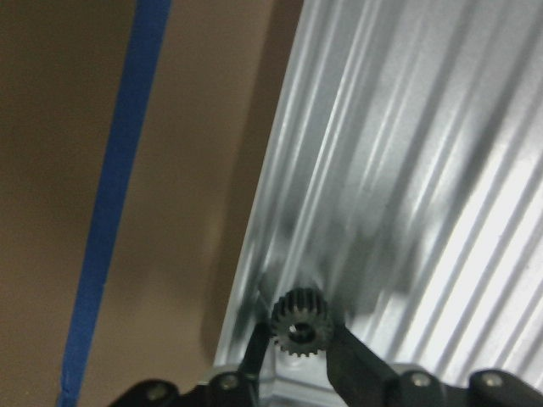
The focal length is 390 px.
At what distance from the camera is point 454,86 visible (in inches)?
4.54

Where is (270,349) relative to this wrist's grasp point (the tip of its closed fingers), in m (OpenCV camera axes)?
(-0.013, -0.008, -0.022)

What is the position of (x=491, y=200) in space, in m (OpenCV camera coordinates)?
(0.069, 0.000, 0.125)

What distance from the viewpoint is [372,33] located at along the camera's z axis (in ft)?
0.368

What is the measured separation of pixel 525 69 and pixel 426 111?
0.030 meters

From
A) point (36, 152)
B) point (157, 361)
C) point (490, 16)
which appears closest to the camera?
point (490, 16)

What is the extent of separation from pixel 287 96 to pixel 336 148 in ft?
0.073

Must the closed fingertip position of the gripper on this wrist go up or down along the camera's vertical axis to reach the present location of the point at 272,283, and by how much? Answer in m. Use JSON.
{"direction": "up", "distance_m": 0.029}

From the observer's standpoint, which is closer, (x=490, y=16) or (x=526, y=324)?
(x=490, y=16)

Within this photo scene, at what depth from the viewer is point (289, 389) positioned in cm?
16.4

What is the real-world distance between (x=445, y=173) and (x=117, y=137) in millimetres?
106

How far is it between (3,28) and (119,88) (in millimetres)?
39

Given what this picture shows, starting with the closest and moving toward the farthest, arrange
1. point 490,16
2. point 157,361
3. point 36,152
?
1. point 490,16
2. point 36,152
3. point 157,361

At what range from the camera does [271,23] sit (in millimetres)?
114

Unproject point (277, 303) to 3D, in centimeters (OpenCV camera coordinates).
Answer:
(0.0, 3.8, 14.5)

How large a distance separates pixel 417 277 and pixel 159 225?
0.094 metres

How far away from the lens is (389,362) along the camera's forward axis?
6.14 inches

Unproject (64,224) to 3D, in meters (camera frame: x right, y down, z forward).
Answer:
(-0.077, 0.008, 0.141)

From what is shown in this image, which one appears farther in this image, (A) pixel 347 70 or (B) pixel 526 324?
(B) pixel 526 324

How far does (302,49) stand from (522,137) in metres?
0.072

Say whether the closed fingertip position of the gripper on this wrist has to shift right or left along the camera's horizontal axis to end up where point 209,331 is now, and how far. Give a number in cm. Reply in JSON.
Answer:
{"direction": "left", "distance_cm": 3.7}

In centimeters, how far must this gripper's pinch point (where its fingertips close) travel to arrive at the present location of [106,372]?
8.3

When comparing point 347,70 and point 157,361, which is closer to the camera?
point 347,70

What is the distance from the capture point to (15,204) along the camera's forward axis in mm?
140

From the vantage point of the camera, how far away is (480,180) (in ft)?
0.405

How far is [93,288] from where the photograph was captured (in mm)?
150

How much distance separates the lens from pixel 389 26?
0.365 ft
